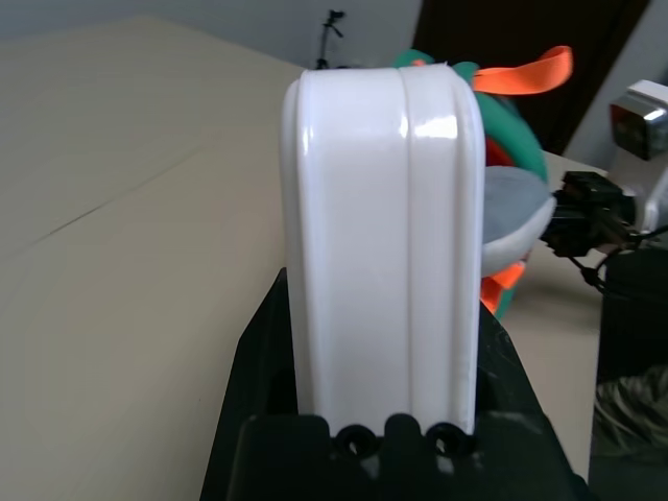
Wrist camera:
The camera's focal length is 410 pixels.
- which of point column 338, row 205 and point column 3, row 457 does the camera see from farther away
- point column 3, row 457
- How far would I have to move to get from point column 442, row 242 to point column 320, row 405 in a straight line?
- 3.2 centimeters
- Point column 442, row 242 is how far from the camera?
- 6.2 centimeters
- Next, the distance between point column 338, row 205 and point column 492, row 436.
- 4.1 centimeters
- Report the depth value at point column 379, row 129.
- 6.0 centimeters
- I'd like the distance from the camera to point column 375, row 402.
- 6.6 centimeters
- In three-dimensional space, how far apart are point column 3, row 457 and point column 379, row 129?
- 34.8 centimeters
